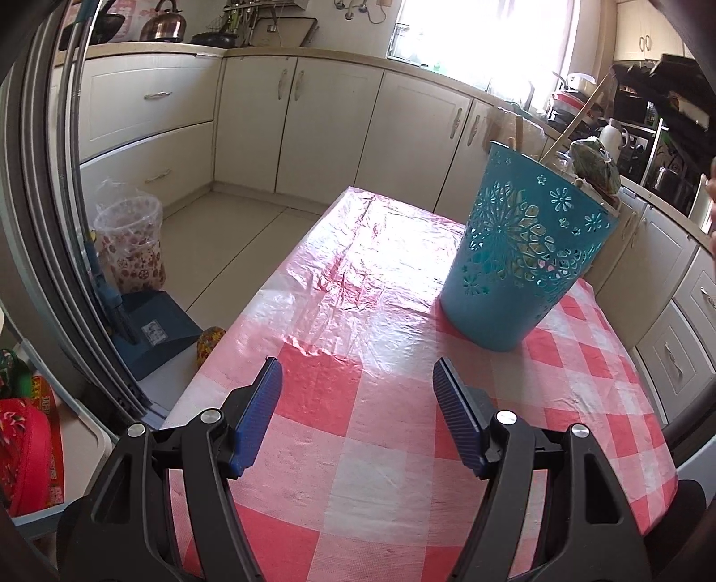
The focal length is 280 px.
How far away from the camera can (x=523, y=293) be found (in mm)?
183

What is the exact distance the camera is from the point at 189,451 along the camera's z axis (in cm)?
5.5

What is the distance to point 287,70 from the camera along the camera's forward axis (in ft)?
2.841

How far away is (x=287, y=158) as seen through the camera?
1.133m

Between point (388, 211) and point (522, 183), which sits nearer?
point (522, 183)

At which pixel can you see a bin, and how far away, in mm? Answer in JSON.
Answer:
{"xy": [130, 246], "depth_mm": 546}

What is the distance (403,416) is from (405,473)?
3.9 centimetres

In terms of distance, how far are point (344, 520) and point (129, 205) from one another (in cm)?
94.7

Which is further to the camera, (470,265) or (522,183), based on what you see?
(470,265)

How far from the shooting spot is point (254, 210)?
4.006ft

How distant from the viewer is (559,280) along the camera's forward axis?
0.167 meters

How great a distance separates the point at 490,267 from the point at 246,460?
200 mm

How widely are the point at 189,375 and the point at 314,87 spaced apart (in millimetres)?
1133

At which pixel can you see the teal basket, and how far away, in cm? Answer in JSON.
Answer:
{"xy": [505, 305], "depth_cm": 19.7}

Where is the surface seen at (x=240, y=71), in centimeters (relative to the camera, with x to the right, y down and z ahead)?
(-52.5, -99.8, 86.9)

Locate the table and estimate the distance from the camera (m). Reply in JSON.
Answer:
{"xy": [313, 469], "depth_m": 0.120}

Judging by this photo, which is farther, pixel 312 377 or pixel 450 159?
pixel 450 159

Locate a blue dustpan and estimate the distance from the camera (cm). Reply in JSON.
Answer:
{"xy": [151, 334], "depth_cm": 58.6}

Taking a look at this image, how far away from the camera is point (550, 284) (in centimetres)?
17.0

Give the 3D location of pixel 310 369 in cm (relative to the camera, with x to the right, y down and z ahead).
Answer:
(-2.9, 5.0, 17.0)

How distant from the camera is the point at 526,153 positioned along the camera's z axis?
2.669ft
